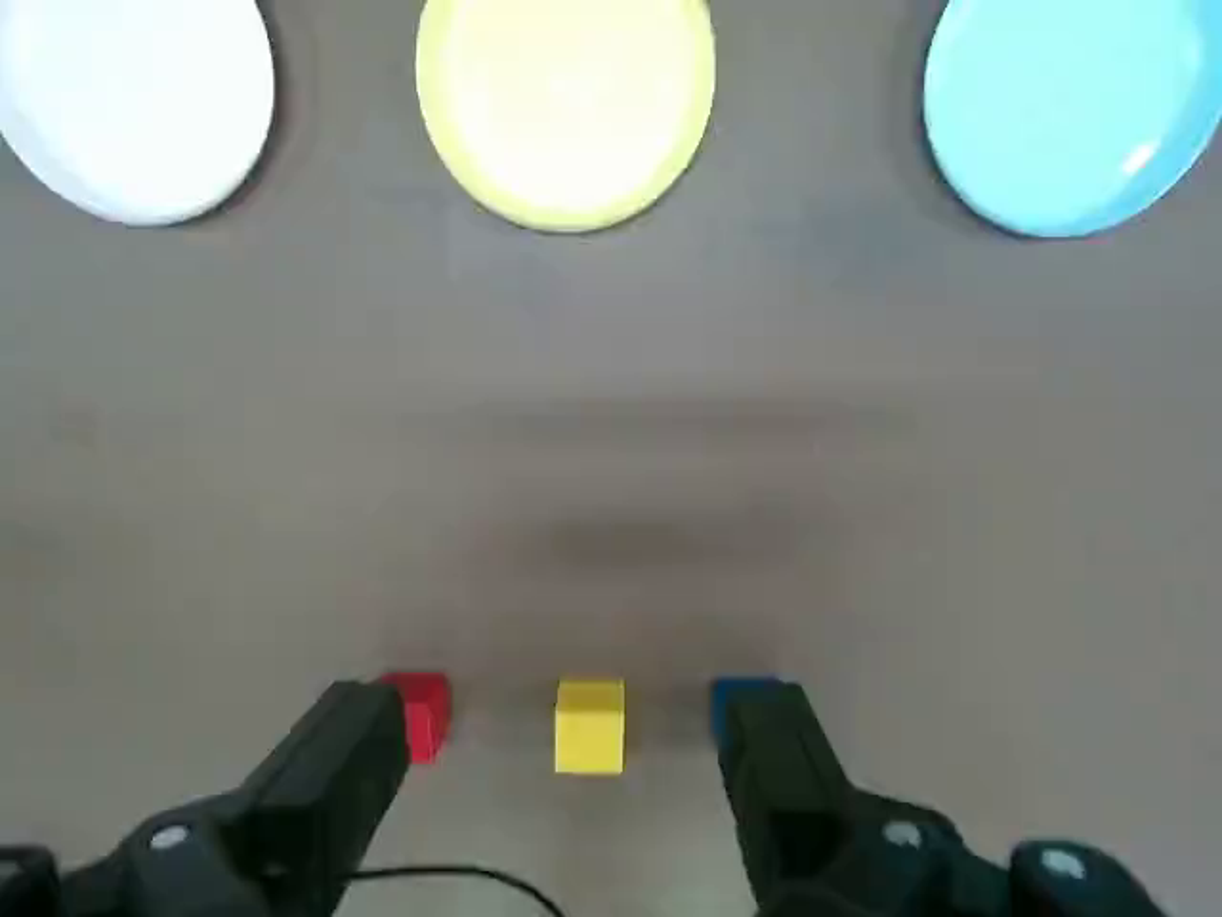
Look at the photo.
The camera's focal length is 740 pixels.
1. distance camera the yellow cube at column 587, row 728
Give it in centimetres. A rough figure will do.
52
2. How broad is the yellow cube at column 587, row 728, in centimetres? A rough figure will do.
5
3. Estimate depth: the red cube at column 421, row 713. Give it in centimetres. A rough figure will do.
52
